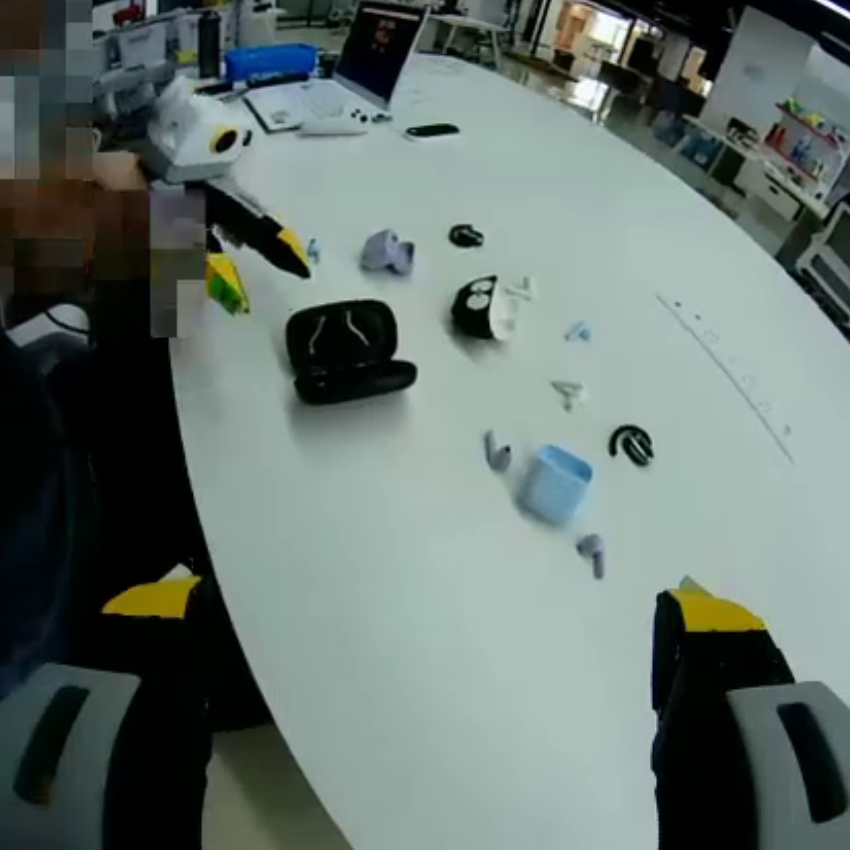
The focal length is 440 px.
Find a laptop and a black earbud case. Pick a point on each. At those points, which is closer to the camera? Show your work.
Laptop: at (371, 62), depth: about 73.6 cm
Black earbud case: at (348, 352), depth: about 34.6 cm
Compare the depths: 34.6 < 73.6
Closer to the camera: black earbud case
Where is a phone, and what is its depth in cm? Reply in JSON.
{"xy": [433, 130], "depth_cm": 71.4}
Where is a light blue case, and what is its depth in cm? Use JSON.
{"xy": [556, 480], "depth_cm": 29.5}
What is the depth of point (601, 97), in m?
4.51
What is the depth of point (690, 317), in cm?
51.5
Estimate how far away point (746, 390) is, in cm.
45.0
